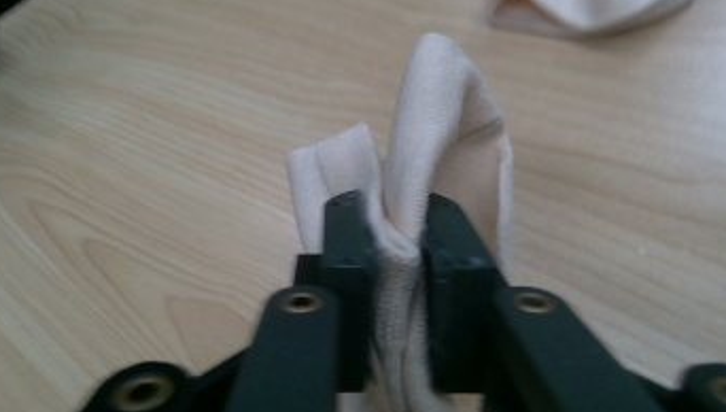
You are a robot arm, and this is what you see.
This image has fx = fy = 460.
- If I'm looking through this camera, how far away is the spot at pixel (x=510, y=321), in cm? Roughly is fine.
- Roughly 7 cm from the viewpoint.
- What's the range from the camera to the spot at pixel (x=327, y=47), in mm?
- The camera is 249 mm from the spot at pixel (x=327, y=47).
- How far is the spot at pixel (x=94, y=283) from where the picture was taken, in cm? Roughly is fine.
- Estimated at 19 cm.
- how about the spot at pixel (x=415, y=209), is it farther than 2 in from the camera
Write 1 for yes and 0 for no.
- 1
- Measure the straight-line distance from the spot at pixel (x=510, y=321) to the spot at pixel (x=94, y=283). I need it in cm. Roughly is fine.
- Around 18 cm.
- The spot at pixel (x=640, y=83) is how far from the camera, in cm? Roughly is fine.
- Roughly 19 cm from the viewpoint.
